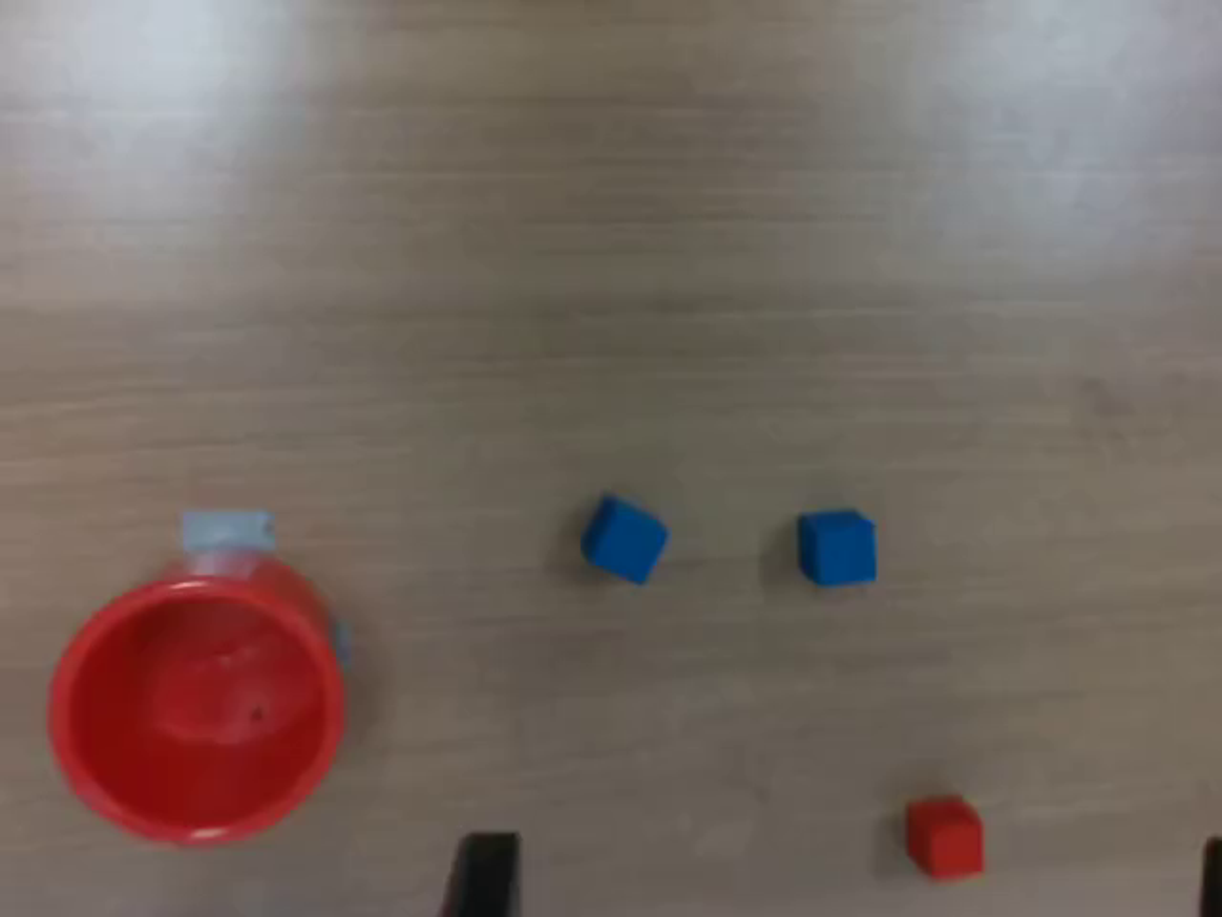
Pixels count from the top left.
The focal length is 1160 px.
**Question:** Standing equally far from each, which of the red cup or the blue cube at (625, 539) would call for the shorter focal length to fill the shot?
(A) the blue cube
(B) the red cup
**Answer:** B

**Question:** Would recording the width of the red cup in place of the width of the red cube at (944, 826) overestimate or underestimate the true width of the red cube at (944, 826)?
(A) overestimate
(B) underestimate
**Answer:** A

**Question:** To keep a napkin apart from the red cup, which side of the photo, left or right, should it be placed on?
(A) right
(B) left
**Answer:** A

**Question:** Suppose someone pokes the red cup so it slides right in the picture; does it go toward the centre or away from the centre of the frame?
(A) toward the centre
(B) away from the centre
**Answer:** A

